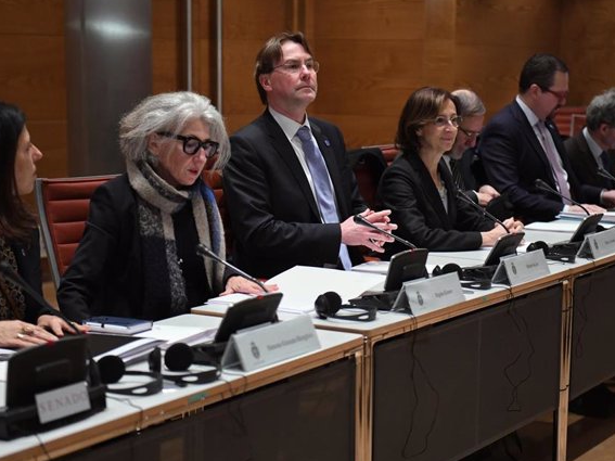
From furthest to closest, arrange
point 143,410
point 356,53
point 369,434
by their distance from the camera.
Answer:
point 356,53, point 369,434, point 143,410

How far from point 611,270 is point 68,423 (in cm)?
250

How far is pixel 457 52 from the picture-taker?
326 inches

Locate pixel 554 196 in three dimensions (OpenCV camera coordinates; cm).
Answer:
(111, -15, 492)

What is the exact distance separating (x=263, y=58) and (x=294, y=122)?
237mm

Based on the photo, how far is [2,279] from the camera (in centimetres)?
246

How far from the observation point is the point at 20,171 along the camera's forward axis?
2.43 m

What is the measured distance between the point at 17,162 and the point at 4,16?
4.01 metres

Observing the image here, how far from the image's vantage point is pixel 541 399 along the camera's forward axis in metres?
3.42

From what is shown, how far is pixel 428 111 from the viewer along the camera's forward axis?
3.83 metres

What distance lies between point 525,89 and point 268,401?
10.1 feet

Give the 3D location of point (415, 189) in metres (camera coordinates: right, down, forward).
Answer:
(0.38, -0.14, 3.84)

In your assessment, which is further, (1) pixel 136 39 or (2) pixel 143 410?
(1) pixel 136 39

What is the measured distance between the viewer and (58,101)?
21.2 ft

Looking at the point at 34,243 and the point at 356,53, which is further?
the point at 356,53

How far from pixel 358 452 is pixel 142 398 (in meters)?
0.77

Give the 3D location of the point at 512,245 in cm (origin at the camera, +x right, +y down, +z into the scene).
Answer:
(63, 5, 336)

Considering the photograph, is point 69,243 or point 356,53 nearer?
point 69,243

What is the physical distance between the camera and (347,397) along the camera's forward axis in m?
2.51

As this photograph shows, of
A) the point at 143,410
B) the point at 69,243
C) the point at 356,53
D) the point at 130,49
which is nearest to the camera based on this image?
the point at 143,410

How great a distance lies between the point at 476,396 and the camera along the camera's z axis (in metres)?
3.08

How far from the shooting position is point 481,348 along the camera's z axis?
3.09m

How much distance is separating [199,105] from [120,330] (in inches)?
31.5
